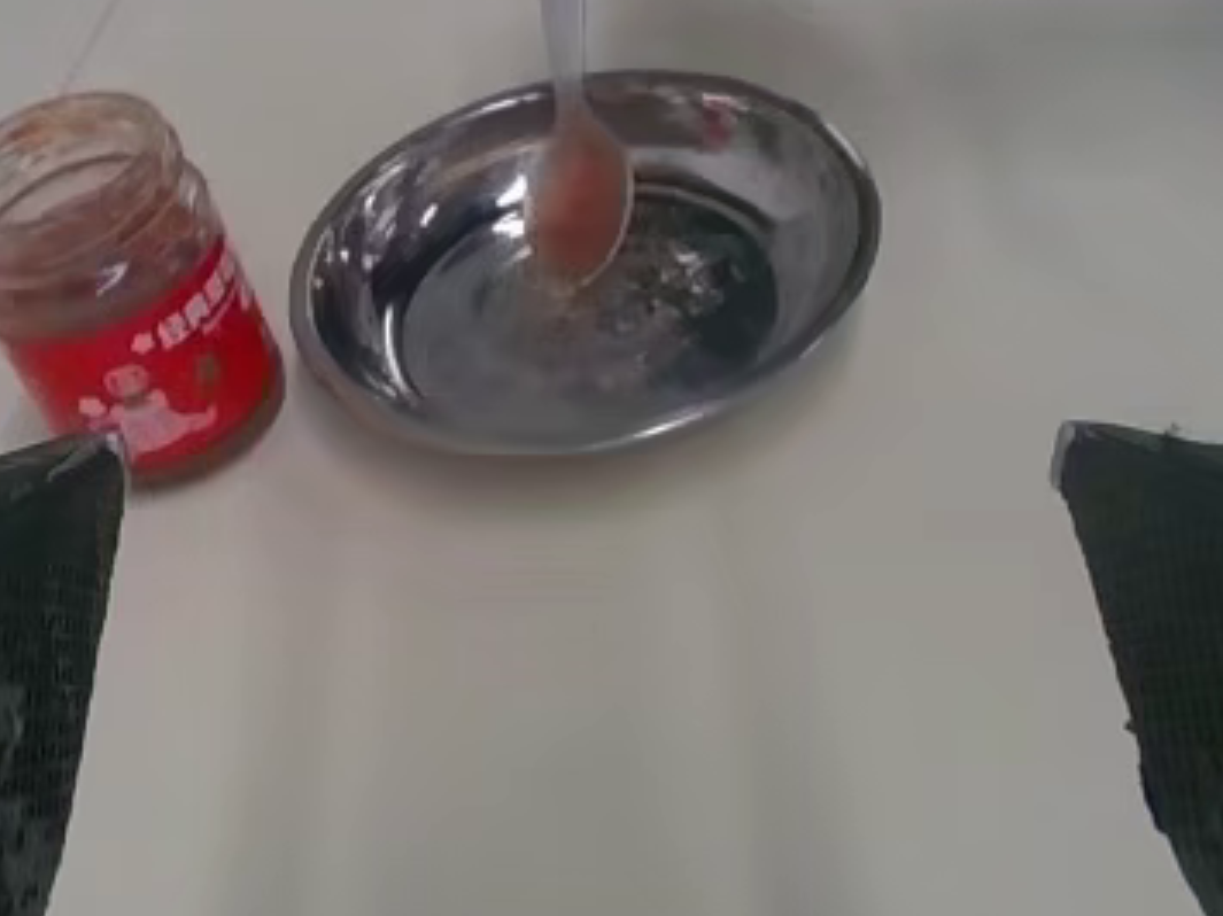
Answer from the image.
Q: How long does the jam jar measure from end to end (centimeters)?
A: About 8.9 centimetres
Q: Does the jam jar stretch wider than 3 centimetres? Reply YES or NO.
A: YES
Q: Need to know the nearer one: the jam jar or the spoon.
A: The jam jar
